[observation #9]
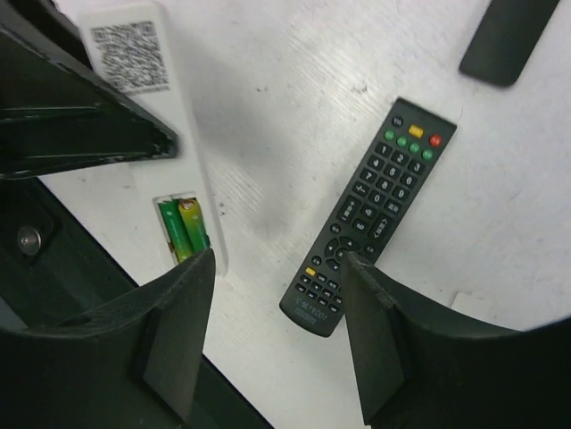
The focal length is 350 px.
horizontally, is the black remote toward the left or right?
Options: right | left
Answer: right
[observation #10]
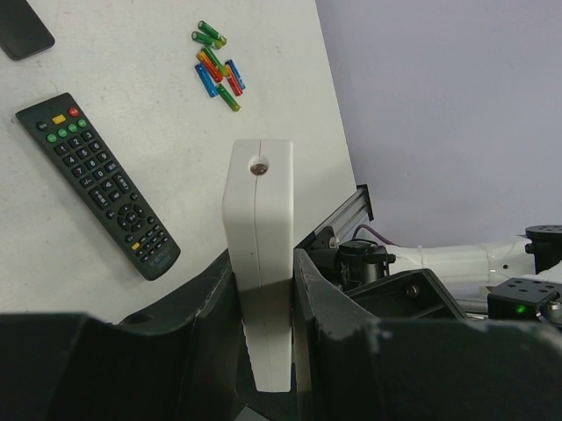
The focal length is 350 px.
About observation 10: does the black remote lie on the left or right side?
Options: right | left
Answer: left
